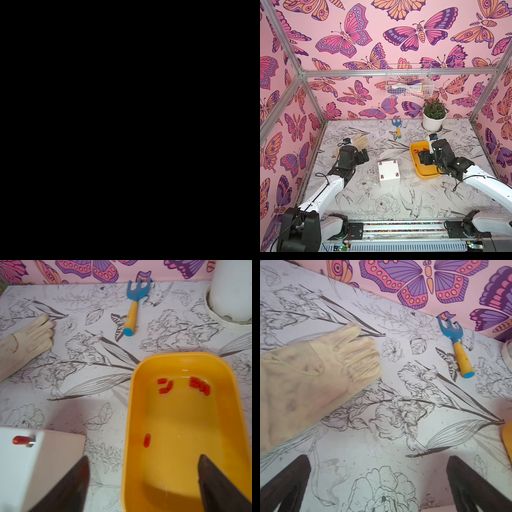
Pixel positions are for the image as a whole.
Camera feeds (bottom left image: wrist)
To aim at the yellow tray at pixel [180, 355], where should the TCP go, across and up or down in cm? Answer in JSON. Use signs: + is right and up.
=> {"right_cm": 6, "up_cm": 2}
How far to the left or right of where the gripper is pointing is the screws at pixel [22, 440] in cm? Answer in JSON. Use signs: + is right.
=> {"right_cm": -15}
